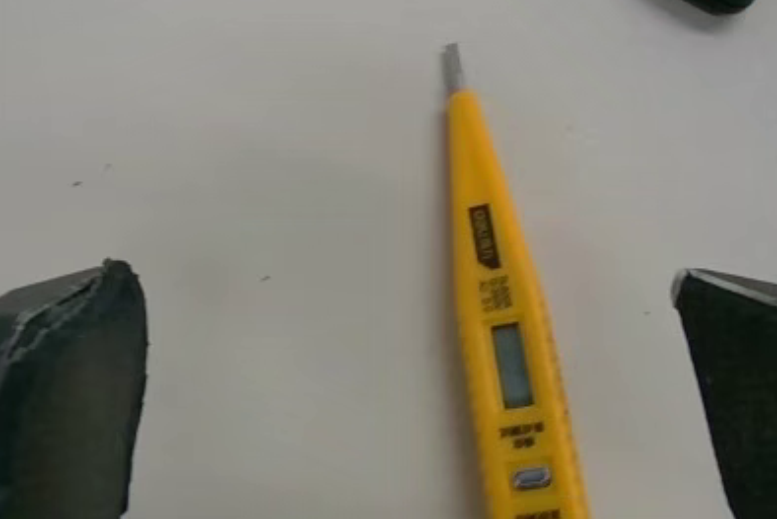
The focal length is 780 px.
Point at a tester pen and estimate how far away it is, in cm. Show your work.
Location: (515, 377)
Opposite edges: (461, 336), (546, 320)
Span in the image = √((546 − 461)² + (336 − 320)²) = 86 px
True span ≈ 1.6 cm
Distance = focal length × true span / span in the image = 780 × 1.6 / 86 = 14.5 cm
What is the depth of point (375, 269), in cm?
15.1
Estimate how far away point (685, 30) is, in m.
0.173
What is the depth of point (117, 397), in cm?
8.8
